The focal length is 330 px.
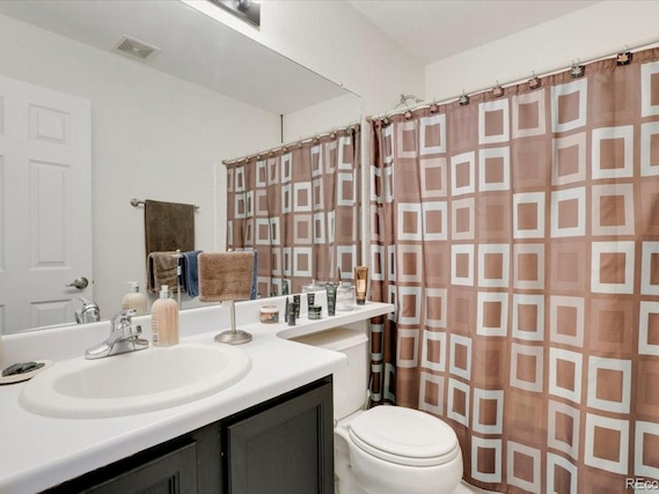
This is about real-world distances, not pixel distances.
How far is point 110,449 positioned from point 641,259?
163cm

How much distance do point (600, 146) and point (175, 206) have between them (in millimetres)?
1584

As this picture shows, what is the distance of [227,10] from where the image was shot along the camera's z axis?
4.20ft

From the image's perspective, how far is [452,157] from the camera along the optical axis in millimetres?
1607

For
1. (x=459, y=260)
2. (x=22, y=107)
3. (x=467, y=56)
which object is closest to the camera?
(x=22, y=107)

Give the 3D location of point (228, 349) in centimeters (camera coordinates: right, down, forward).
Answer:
(-28, 29, 93)

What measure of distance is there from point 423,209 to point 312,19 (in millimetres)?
1082

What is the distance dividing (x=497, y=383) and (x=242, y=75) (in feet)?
5.67

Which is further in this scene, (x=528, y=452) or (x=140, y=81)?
(x=528, y=452)

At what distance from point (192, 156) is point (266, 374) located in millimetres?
833

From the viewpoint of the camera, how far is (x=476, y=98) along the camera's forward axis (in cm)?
153

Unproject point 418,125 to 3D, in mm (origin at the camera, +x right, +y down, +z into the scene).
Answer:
(456, -623, 1692)

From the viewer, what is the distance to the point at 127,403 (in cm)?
62

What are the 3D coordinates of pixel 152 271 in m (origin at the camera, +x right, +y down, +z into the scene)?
(-0.59, 0.08, 1.10)

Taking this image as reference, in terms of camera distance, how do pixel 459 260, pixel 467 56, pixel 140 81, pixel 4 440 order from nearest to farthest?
pixel 4 440, pixel 140 81, pixel 459 260, pixel 467 56

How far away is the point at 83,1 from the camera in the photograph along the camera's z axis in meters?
0.96

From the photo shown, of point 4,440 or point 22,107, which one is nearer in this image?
point 4,440

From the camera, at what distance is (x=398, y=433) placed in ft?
4.01

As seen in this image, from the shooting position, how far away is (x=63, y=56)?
93 cm

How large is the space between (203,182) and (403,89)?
1.56m

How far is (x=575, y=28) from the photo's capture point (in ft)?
5.97

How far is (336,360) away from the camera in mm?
913

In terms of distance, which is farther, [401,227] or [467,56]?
[467,56]
